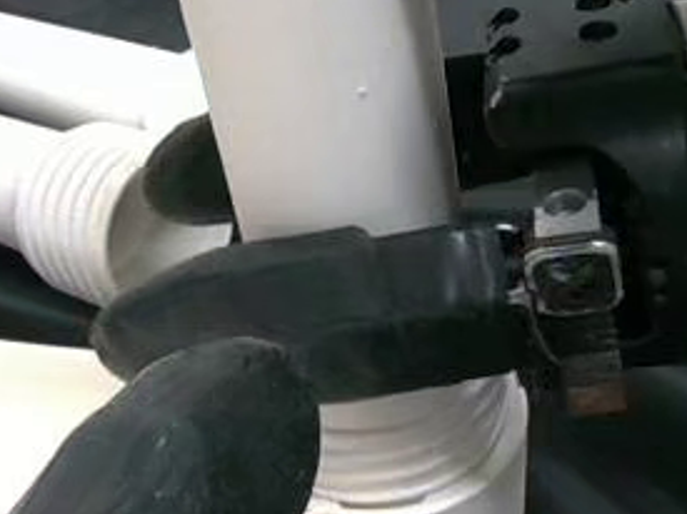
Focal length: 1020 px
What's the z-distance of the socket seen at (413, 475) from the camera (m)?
It's roughly 0.176 m from the lens.
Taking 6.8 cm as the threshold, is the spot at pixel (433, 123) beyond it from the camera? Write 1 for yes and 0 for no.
1
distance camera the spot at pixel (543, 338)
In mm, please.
Depth: 137 mm.
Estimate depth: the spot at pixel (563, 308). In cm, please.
About 13.2 cm.
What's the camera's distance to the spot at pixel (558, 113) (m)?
It's 0.141 m away.
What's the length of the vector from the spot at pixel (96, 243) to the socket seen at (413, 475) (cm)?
Best guess: 10.4 cm.
